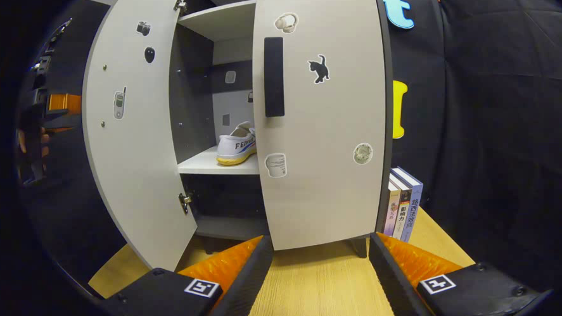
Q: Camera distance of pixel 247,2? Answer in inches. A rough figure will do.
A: 14in
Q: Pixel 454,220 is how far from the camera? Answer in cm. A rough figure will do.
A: 76cm
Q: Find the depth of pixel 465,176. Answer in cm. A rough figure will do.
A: 71cm
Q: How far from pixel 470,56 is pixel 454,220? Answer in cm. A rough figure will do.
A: 102cm
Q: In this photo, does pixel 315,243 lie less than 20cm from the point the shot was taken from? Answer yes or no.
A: no
